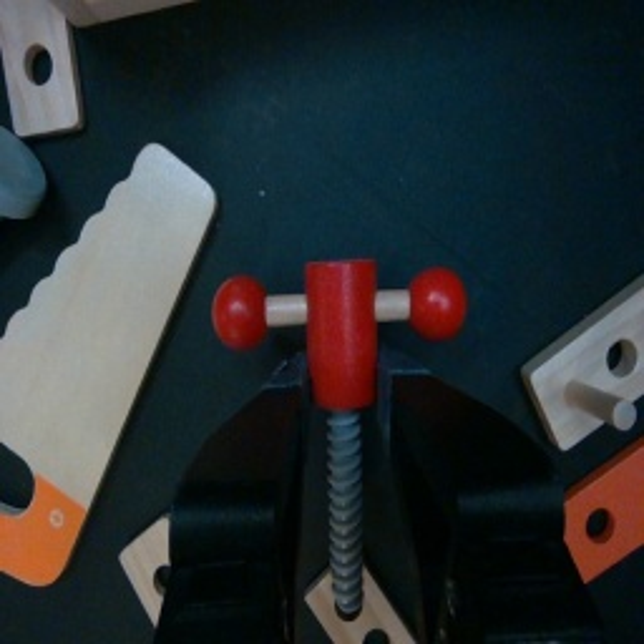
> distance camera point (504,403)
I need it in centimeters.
roughly 15.8 centimeters
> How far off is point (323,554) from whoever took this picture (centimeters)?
roughly 17.1 centimeters
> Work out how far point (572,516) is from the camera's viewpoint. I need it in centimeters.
roughly 15.9 centimeters
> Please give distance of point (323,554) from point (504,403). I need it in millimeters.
roughly 90 millimeters
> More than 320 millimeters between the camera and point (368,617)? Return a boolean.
false
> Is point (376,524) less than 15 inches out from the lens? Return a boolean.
true
